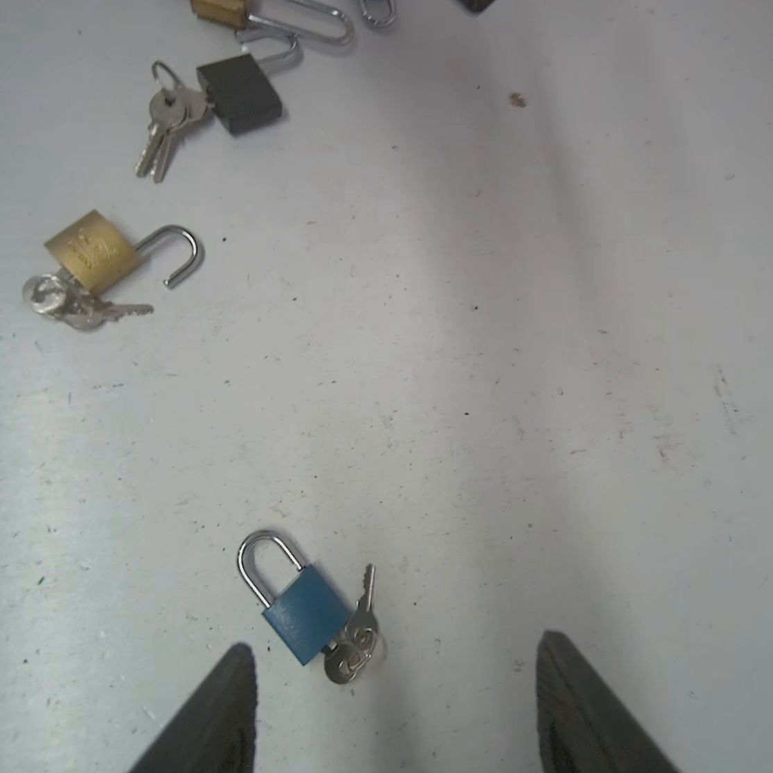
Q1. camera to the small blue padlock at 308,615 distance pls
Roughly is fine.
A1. Estimated at 18 centimetres.

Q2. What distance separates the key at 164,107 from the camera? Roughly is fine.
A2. 22 centimetres or so.

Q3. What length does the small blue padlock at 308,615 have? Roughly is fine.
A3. It's about 5 centimetres long.

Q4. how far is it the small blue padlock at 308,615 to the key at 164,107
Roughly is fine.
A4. Just about 22 centimetres.

